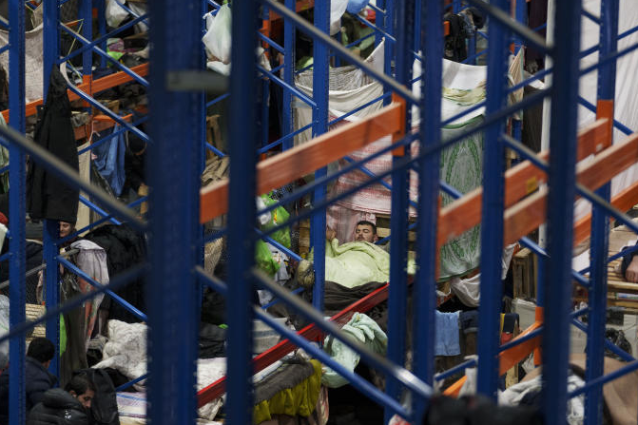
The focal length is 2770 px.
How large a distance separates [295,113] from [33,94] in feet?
8.45

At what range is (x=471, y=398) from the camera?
7545 millimetres

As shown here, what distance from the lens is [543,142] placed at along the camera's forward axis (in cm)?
1954

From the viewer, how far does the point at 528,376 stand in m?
16.4

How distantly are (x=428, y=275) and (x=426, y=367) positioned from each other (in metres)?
0.33

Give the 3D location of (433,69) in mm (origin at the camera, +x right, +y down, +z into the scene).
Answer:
(436, -545, 10581)

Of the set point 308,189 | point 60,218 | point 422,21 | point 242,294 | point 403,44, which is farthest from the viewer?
point 422,21

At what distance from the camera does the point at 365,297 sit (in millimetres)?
23138

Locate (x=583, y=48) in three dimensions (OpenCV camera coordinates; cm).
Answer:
(183, -113, 1915)

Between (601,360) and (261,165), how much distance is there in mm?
3299

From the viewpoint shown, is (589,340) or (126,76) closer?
(589,340)

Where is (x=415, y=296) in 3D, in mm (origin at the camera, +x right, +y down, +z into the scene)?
(355, 306, 10130)

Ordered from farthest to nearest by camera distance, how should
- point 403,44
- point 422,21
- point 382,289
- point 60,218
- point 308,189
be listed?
point 422,21
point 382,289
point 60,218
point 403,44
point 308,189

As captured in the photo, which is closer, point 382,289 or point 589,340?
point 589,340

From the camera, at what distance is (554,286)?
7.47 metres

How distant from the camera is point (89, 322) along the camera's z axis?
2143cm

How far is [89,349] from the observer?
21455mm

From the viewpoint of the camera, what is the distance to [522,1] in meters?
27.2

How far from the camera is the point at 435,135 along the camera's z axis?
34.8ft

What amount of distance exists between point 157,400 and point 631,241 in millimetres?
12094

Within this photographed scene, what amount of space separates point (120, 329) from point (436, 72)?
35.2 feet

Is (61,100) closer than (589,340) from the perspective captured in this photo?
No

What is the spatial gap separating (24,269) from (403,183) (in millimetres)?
5250
